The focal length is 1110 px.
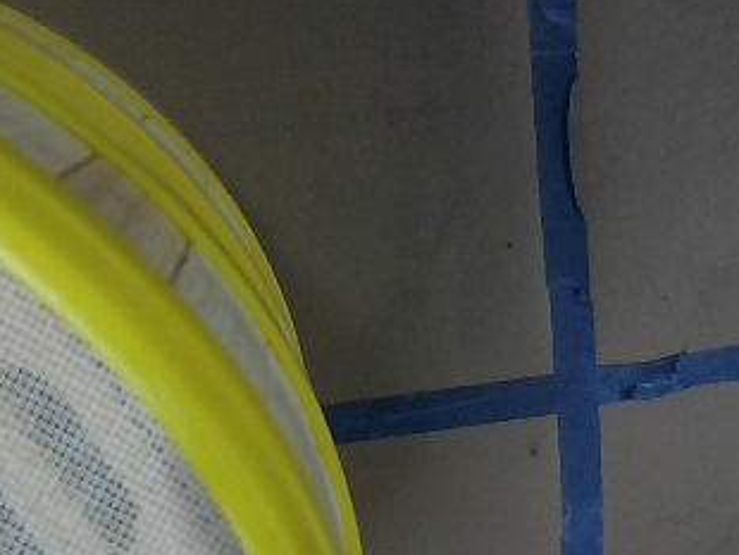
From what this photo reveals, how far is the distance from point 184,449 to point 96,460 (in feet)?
0.132

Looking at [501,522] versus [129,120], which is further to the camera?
[501,522]

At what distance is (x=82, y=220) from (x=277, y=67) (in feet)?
0.410

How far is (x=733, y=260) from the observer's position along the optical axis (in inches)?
10.24

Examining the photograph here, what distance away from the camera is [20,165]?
11.7 cm

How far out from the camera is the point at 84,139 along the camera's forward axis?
0.140m

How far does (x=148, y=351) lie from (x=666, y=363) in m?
0.172

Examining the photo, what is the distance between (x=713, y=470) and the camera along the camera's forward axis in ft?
0.889

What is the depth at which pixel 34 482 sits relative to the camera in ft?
0.521

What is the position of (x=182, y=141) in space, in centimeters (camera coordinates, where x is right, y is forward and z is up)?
(-3.9, 23.3, 2.8)

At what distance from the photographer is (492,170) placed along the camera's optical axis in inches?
9.76

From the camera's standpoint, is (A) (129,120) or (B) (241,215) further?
(B) (241,215)

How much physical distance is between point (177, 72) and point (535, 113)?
0.252ft

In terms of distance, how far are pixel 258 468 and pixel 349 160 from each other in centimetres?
12.8

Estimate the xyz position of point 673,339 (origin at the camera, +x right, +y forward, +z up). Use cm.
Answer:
(6.9, 26.2, -1.5)

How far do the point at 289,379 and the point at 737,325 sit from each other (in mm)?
146

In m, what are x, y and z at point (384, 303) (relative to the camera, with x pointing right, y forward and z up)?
(0.003, 0.251, -0.006)

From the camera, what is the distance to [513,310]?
0.256 metres

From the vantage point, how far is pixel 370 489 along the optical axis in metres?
0.260

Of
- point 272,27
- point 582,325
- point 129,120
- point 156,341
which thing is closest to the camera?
point 156,341

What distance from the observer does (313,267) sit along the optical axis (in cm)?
24.7

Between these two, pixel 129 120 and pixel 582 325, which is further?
pixel 582 325

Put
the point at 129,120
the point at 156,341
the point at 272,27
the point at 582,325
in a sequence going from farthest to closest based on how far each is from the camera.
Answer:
the point at 582,325 > the point at 272,27 > the point at 129,120 > the point at 156,341
